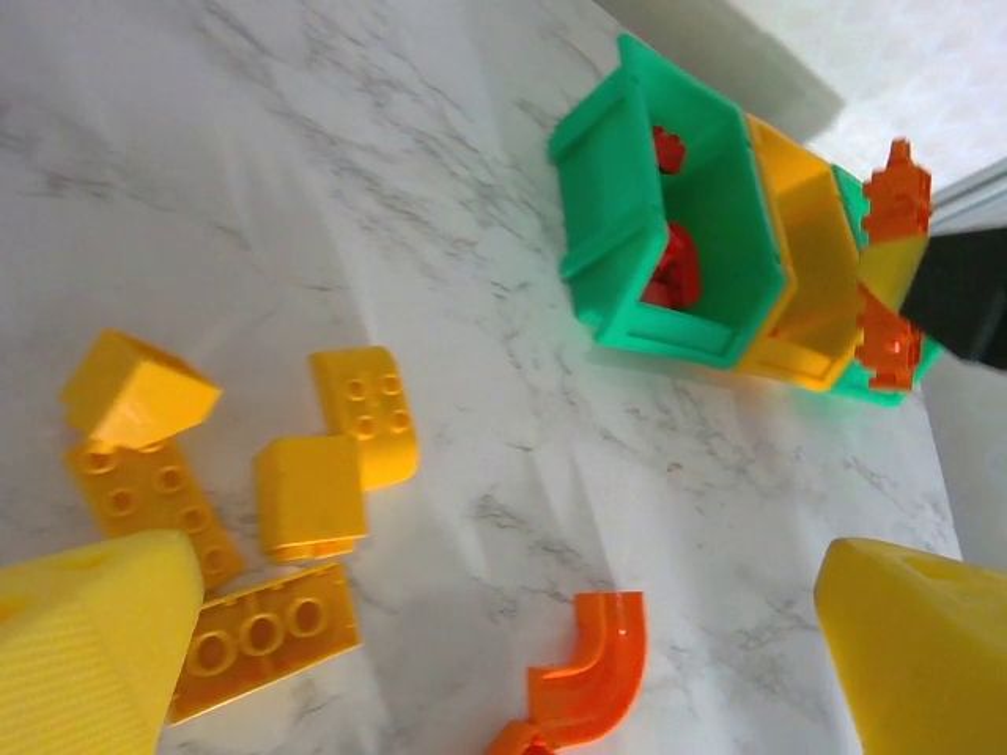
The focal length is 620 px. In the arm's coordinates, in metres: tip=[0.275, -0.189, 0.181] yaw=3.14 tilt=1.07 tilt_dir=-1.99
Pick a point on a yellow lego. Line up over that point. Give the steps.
Yellow lego: at (257, 636)
Spot straight below the gripper: (241, 604)
Offset right in the picture: about 0.007 m
Offset up in the picture: about -0.010 m
Picture right, in the arm's axes = (cos(yaw), sin(yaw)) = (cos(3.14), sin(3.14)) = (-1.000, 0.002)
Picture up, in the arm's axes = (-sin(yaw), cos(yaw)) = (-0.002, -1.000)
Move = offset right * picture right + offset up * picture up = 0.007 * (-1.000, 0.002) + (-0.010) * (-0.002, -1.000) = (-0.007, 0.010) m
Goal = tip + move = (0.275, -0.189) + (-0.007, 0.010) = (0.268, -0.179) m
Length of the move = sqrt((-0.007)^2 + 0.010^2) = 0.012 m
Already lined up (within 0.02 m)? 0.012 < 0.02, so yes
